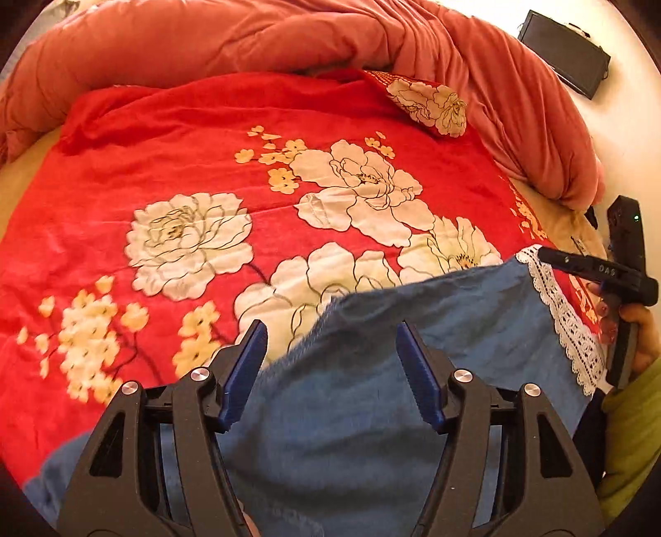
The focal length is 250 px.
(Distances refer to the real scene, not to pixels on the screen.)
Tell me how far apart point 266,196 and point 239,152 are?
0.083m

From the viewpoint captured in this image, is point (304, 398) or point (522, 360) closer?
point (304, 398)

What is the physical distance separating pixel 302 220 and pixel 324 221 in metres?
0.019

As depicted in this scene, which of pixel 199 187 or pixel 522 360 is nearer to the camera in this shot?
pixel 522 360

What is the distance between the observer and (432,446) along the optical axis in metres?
0.113

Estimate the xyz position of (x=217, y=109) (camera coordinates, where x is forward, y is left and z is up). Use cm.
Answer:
(28.1, 15.5, 21.4)

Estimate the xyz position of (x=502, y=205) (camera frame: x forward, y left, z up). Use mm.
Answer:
(323, -269, 92)

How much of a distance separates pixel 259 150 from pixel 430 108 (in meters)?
0.303

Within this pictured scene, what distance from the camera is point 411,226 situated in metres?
0.247

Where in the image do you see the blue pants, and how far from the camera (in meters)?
[372, 392], 0.132 meters

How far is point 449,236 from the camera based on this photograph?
0.253 m

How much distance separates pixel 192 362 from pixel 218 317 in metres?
0.035

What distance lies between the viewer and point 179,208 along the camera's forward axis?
0.633 ft

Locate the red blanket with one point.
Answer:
(165, 136)

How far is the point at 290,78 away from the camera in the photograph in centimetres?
32.7

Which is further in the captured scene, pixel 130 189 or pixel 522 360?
pixel 130 189

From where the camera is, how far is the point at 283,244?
7.73 inches

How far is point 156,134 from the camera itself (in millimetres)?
243

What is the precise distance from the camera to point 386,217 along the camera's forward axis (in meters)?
0.245
